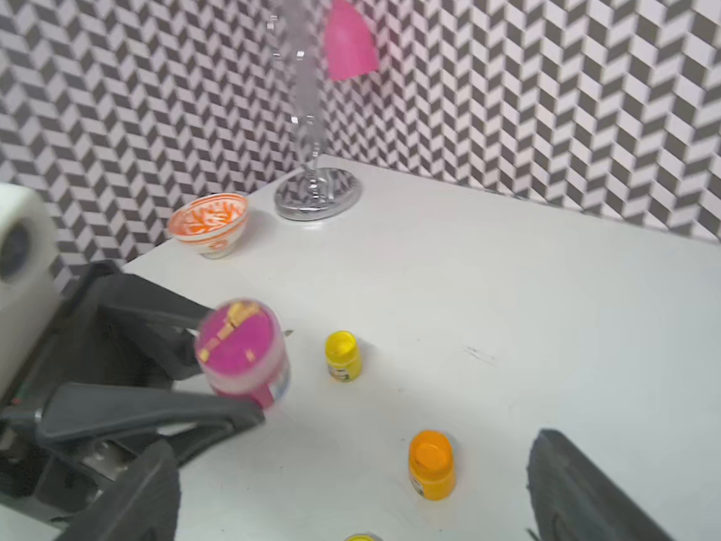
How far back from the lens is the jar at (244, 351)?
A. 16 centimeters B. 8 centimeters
A
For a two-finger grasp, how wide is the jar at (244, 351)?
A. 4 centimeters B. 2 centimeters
A
